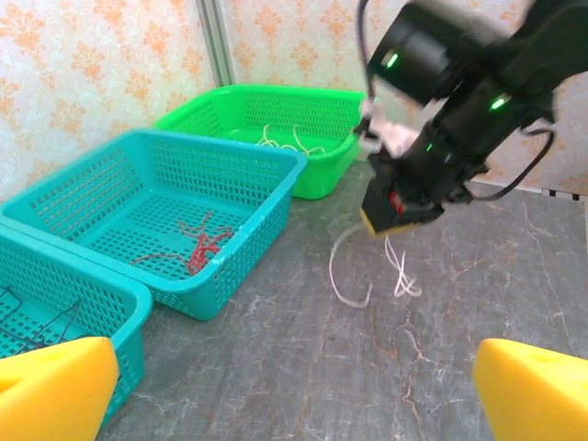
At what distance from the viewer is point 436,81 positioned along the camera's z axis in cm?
25.7

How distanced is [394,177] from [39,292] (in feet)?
1.411

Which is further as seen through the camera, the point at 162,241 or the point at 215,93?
the point at 215,93

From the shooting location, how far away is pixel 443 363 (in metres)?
0.347

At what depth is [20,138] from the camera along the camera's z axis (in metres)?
0.503

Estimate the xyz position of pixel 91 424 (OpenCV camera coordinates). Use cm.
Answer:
(-4.7, 4.8, 8.5)

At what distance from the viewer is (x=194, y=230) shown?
1.786ft

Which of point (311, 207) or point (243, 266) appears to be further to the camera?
point (311, 207)

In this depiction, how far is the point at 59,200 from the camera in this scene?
1.719ft

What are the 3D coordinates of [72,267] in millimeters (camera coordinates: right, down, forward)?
(-218, 47, 359)

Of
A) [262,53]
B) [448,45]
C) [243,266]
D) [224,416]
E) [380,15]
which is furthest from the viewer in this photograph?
[262,53]

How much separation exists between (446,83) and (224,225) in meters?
0.373

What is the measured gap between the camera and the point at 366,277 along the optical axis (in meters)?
0.443

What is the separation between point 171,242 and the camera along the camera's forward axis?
53.0 centimetres

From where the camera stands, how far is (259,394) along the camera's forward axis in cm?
34.4

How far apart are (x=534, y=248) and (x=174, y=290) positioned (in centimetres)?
43.0

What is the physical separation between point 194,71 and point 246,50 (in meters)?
0.117
